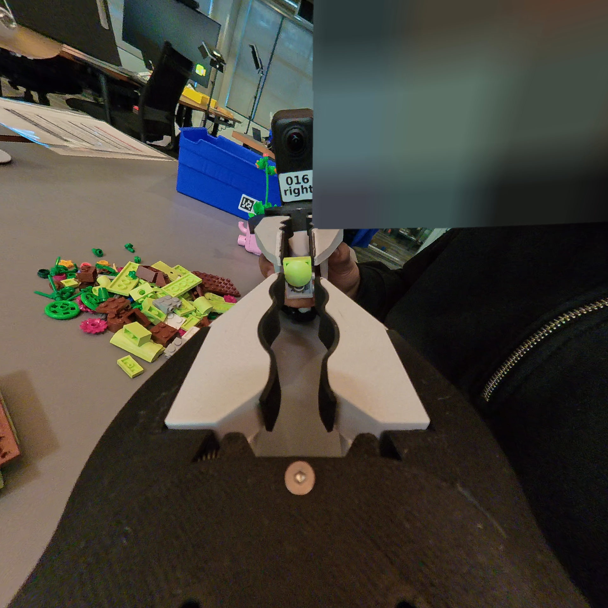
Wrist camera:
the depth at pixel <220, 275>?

31.9 centimeters

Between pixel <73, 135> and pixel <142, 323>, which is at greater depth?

Pixel <73, 135>

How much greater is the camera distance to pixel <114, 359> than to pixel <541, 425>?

4.3 centimeters

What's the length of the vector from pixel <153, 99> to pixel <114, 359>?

235.3 centimeters

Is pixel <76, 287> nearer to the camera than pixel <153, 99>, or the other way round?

Pixel <76, 287>

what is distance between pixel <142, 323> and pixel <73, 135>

51.9 centimeters

